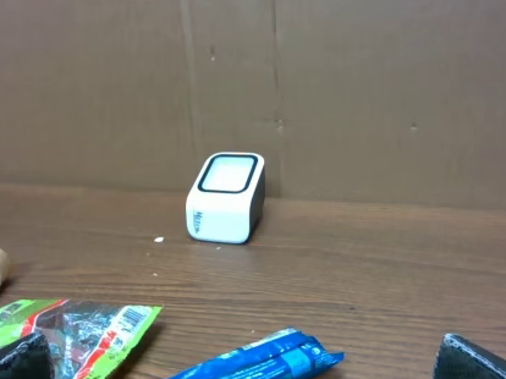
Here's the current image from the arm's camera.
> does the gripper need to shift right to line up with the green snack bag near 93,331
no
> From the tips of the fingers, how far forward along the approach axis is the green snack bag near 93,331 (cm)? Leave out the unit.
19.9
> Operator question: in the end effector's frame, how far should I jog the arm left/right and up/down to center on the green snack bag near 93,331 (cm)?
left 13.1, down 17.1
